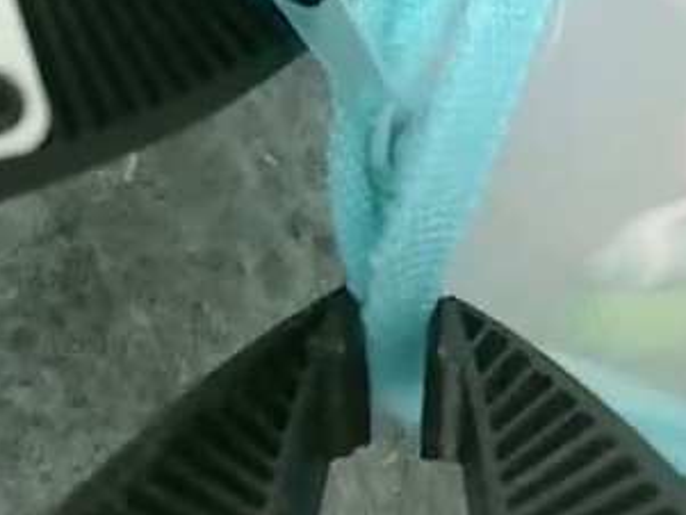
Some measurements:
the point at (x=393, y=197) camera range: 0.129 metres.
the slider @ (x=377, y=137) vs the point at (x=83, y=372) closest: The slider @ (x=377, y=137).
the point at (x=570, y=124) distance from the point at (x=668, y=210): 0.030 metres.
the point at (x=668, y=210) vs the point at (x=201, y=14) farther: The point at (x=668, y=210).
